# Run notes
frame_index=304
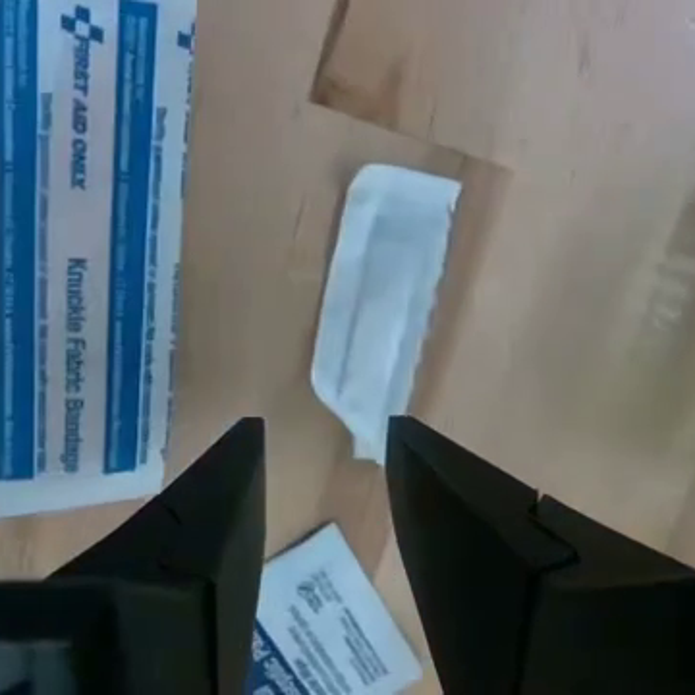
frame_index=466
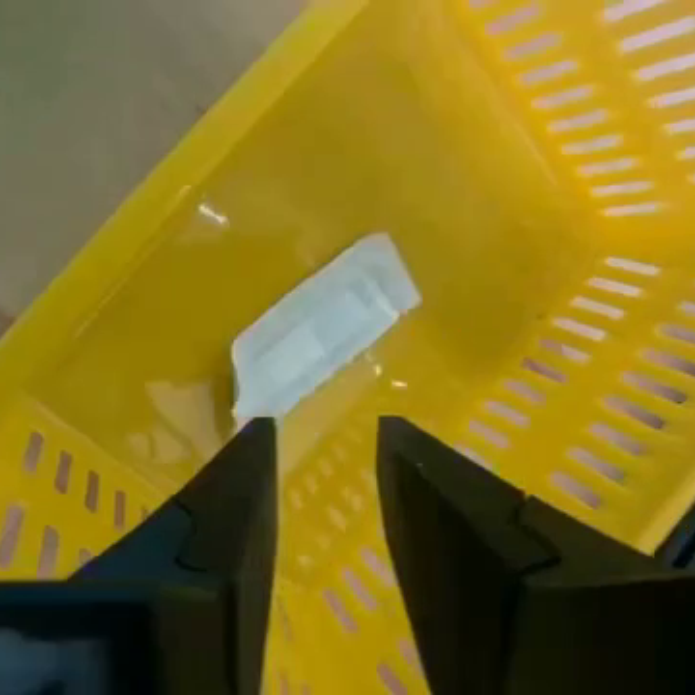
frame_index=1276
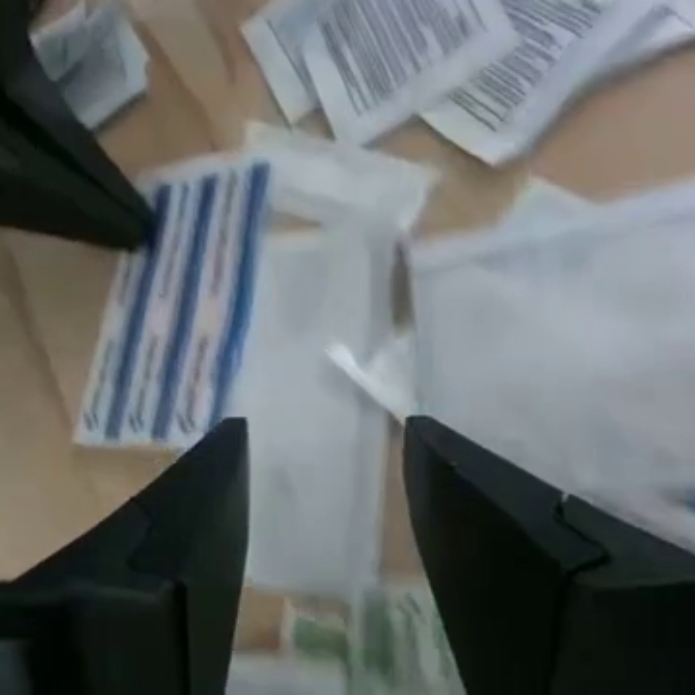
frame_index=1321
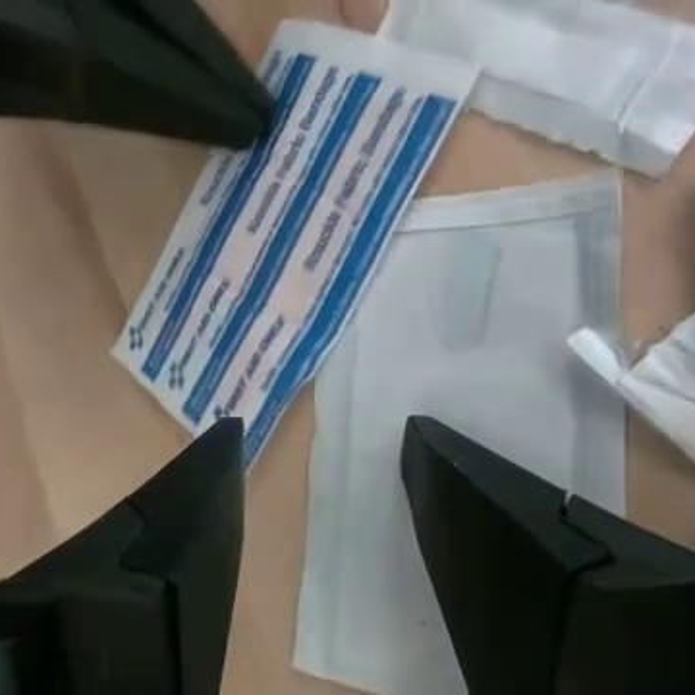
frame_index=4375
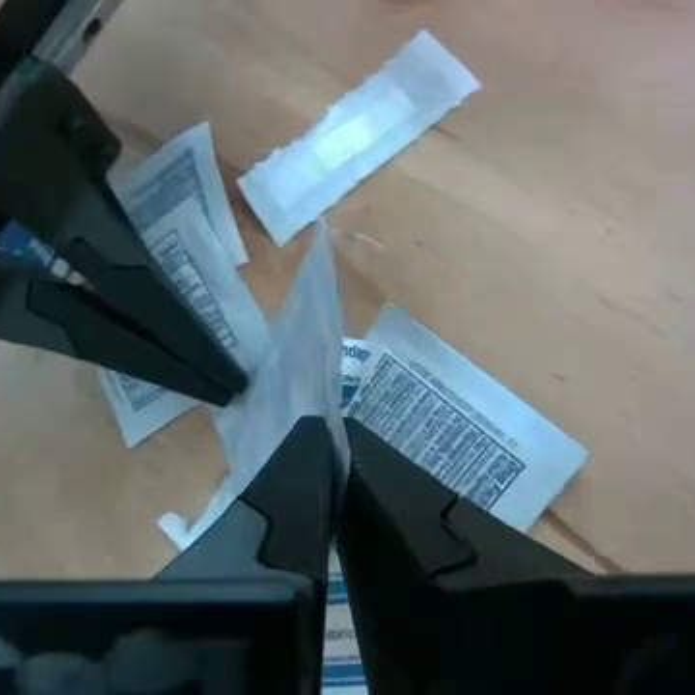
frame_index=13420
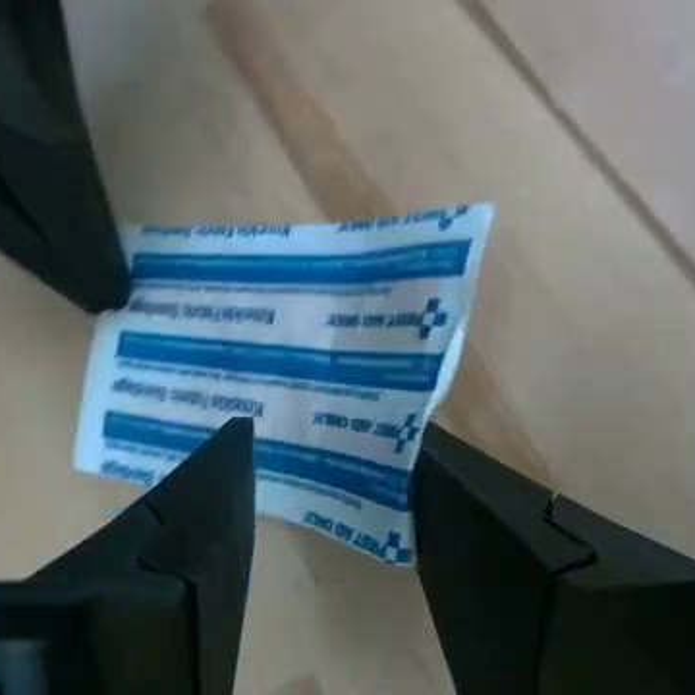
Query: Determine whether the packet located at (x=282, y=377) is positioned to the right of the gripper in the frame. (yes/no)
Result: no
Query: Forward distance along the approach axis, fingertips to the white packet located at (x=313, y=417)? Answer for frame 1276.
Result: 3.7 centimeters
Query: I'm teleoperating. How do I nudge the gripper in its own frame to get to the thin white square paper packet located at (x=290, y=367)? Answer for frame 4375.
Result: left by 0.8 centimeters / up by 0.1 centimeters / forward by 3.7 centimeters
